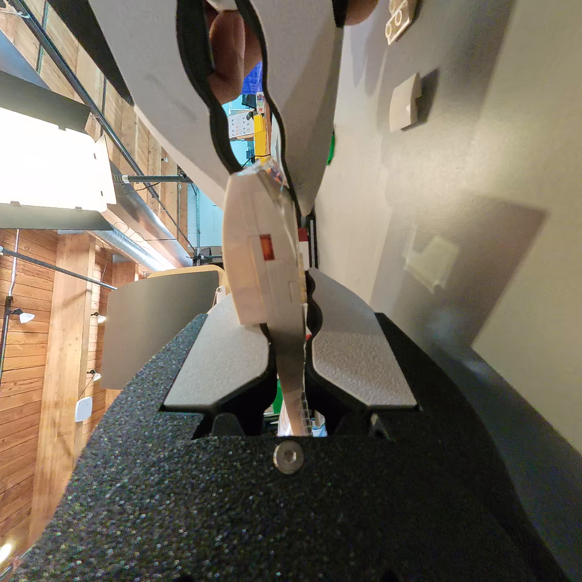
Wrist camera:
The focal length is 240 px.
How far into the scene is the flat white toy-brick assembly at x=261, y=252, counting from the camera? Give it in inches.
3
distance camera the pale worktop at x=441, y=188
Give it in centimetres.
9
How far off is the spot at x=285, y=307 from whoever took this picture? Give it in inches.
3
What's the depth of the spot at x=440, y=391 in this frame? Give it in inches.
3
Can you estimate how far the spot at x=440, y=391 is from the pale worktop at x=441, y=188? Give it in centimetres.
7
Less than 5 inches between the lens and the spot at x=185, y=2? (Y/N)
Y
